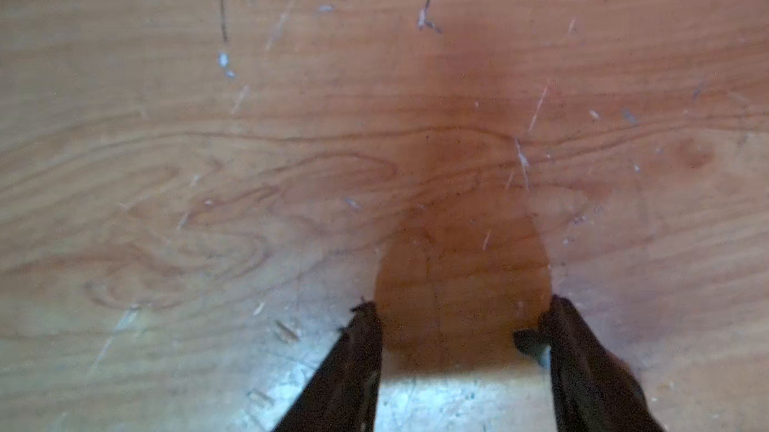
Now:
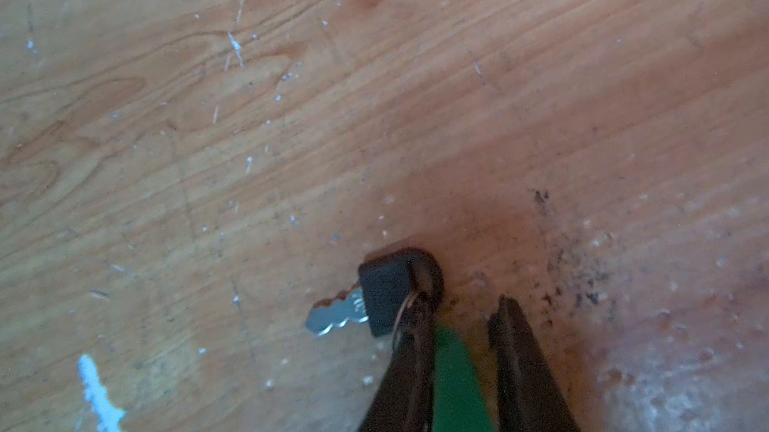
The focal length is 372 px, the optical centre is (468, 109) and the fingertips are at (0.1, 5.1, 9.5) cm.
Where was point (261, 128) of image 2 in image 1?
[540, 272]
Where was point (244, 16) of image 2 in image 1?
[539, 125]
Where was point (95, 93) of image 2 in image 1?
[324, 164]
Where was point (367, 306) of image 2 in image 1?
out of view
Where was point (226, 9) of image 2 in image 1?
[517, 107]
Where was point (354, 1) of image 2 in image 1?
[676, 152]
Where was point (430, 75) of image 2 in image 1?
[738, 266]
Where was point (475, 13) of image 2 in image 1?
out of view
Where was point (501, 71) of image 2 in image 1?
out of view
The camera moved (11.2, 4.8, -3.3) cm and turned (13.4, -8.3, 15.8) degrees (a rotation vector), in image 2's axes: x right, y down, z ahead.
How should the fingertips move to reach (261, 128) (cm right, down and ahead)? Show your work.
Match in image 1: (540, 272)
Lens distortion: small
With the camera's turn undone = (540, 272) rotated by (-13.4, 8.3, -15.8) degrees = (677, 360)
Disparity in x = 677 − 261 = 416 px
Pixels from centre = 677 − 468 = 209 px
Depth = (focal length × move right − pixels from centre × move ahead) ÷ disparity = (372 × 11.2 − 209 × (-3.3)) ÷ 416 = (4166.4 − (-689.7)) ÷ 416 = 4856.1 ÷ 416 = 11.7 cm
Right of the camera = (x − centre x) × depth ÷ focal length = (261 − 468) × 11.7 ÷ 372 = -6.5 cm
Down from the camera = (y − centre y) × depth ÷ focal length = (128 − 109) × 11.7 ÷ 372 = 0.6 cm
Offset = (right, down, depth) − fingertips = (-6.5, 0.6, 11.7) − (0.1, 5.1, 9.5) = (-6.6, -4.5, 2.2) cm
Between the fingers? no
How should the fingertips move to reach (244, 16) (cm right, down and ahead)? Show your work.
Match in image 1: (539, 125)
Lens distortion: small
With the camera's turn undone = (539, 125) rotated by (-13.4, 8.3, -15.8) degrees = (614, 187)
Disparity in x = 614 − 244 = 370 px
Pixels from centre = 614 − 468 = 146 px
Depth = (focal length × move right − pixels from centre × move ahead) ÷ disparity = (372 × 11.2 − 146 × (-3.3)) ÷ 370 = (4166.4 − (-481.8)) ÷ 370 = 4648.2 ÷ 370 = 12.6 cm
Right of the camera ≈ -7.6 cm
Down from the camera ≈ -2.9 cm
Offset = (right, down, depth) − fingertips = (-7.6, -2.9, 12.6) − (0.1, 5.1, 9.5) = (-7.7, -8.0, 3.1) cm
Between the fingers? no
